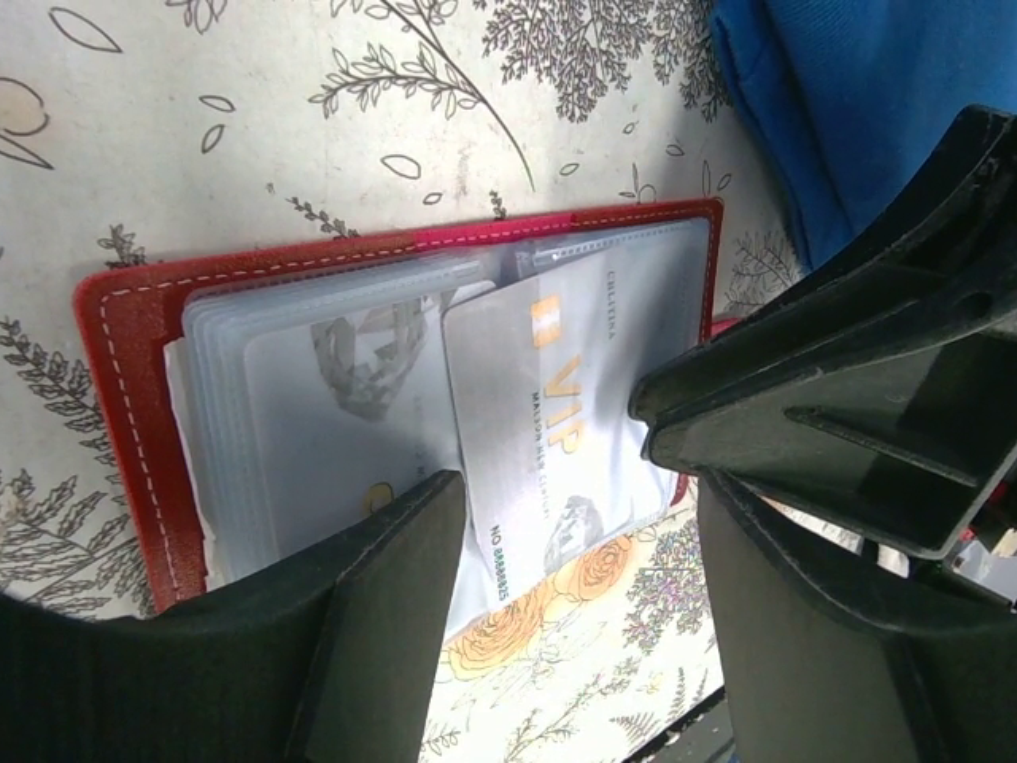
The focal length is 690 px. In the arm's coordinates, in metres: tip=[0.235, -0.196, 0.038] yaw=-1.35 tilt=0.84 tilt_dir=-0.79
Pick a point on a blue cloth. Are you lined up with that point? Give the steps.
Blue cloth: pixel (854, 72)
Where the gripper would land if lowered vertically: (520, 440)
Offset right in the image: about 0.100 m
Offset up in the image: about 0.078 m
Image right, in the arm's axes = (cos(yaw), sin(yaw)) = (cos(-1.35), sin(-1.35)) = (0.219, -0.976)
Image up, in the arm's axes = (-sin(yaw), cos(yaw)) = (0.976, 0.219)
Move = offset right * image right + offset up * image up = 0.100 * (0.219, -0.976) + 0.078 * (0.976, 0.219) = (0.098, -0.081) m
Target = tip + move = (0.235, -0.196) + (0.098, -0.081) = (0.333, -0.277) m
Length of the move = sqrt(0.098^2 + (-0.081)^2) = 0.127 m
Lined up (within 0.02 m)? 0.127 >= 0.02, so no
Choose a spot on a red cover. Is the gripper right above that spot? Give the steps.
Red cover: pixel (127, 301)
Where the gripper would land if lowered vertically: (520, 440)
Offset right in the image: about -0.067 m
Offset up in the image: about 0.048 m
Image right, in the arm's axes = (cos(yaw), sin(yaw)) = (cos(-1.35), sin(-1.35)) = (0.219, -0.976)
Image up, in the arm's axes = (-sin(yaw), cos(yaw)) = (0.976, 0.219)
Move = offset right * image right + offset up * image up = -0.067 * (0.219, -0.976) + 0.048 * (0.976, 0.219) = (0.032, 0.076) m
Target = tip + move = (0.235, -0.196) + (0.032, 0.076) = (0.267, -0.120) m
Length of the move = sqrt(0.032^2 + 0.076^2) = 0.082 m
Lined up (within 0.02 m)? 0.082 >= 0.02, so no
